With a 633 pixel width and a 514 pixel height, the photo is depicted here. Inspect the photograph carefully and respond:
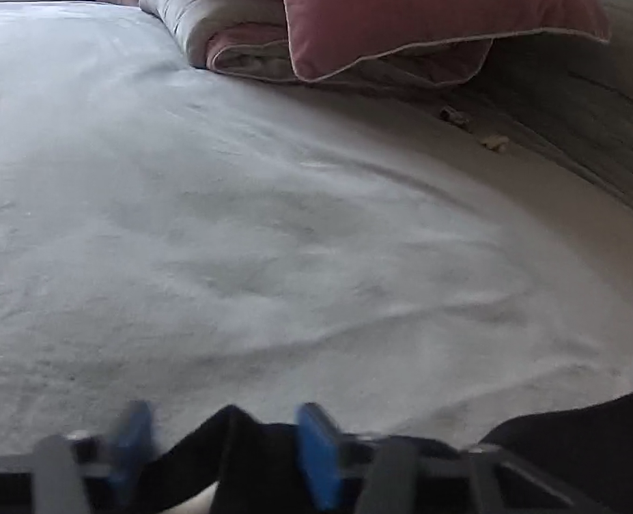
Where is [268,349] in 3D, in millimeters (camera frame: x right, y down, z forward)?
(-18, 36, 197)

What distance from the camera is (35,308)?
172 mm

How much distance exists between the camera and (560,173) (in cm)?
61.0

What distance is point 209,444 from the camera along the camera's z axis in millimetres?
130

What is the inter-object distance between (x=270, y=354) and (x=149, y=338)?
0.047m

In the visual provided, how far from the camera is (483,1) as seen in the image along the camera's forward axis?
473 mm

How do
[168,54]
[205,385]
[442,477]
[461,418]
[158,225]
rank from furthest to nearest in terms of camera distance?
1. [168,54]
2. [158,225]
3. [461,418]
4. [205,385]
5. [442,477]

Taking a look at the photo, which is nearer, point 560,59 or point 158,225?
point 158,225

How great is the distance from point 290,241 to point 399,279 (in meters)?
0.062

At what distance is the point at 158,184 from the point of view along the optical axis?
287 millimetres

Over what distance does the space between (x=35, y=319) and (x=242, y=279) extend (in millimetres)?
95

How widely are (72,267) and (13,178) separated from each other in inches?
3.75

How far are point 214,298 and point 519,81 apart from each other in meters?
0.718

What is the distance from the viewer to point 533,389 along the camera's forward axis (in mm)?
227

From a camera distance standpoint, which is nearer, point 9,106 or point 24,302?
point 24,302

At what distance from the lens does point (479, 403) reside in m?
0.207

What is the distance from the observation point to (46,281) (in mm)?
187

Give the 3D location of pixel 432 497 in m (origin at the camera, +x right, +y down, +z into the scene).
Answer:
(0.024, 0.046, 0.090)

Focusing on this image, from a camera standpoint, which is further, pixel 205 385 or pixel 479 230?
pixel 479 230

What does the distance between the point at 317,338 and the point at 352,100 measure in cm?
48.0

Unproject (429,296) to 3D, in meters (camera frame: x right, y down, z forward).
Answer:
(0.060, 0.020, 0.267)

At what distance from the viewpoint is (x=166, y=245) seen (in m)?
0.236

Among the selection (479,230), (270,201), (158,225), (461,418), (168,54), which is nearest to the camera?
(461,418)
